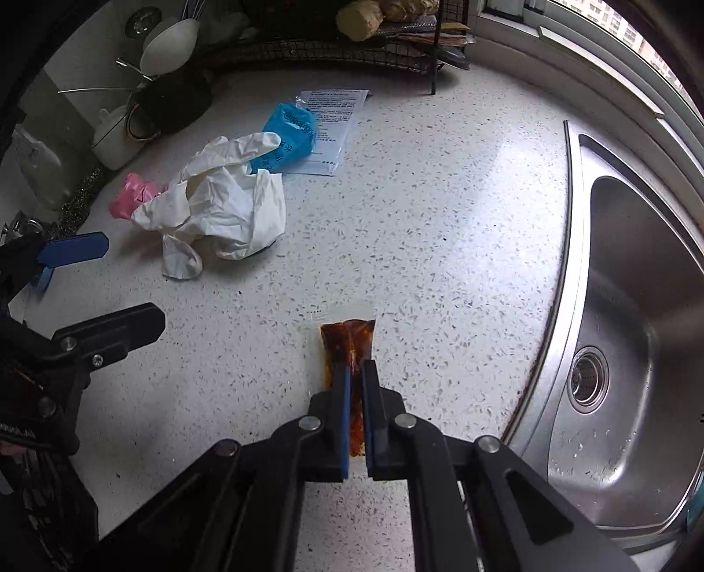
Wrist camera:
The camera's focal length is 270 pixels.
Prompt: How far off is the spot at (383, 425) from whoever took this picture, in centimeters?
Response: The spot at (383, 425) sits about 7.2 cm away.

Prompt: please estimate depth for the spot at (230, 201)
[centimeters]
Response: Roughly 13.4 cm from the viewpoint.

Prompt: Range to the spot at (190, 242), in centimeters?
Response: Maybe 16.0 cm.

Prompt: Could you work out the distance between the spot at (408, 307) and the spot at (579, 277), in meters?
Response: About 0.123 m.

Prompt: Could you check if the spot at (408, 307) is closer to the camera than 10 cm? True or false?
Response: false

